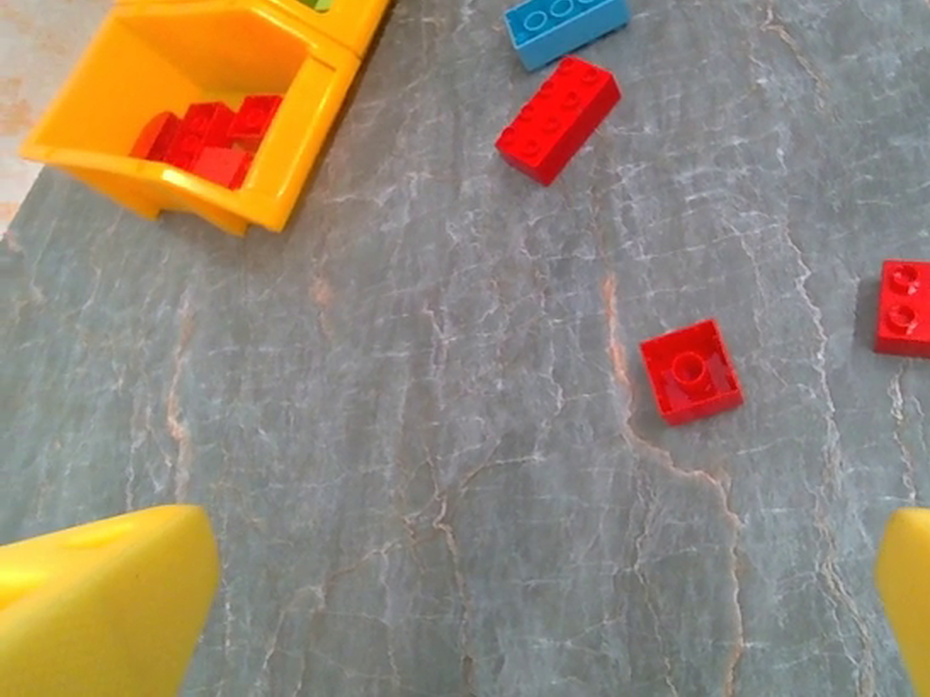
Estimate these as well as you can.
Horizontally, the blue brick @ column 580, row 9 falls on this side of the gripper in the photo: right
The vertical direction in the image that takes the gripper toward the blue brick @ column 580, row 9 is up.
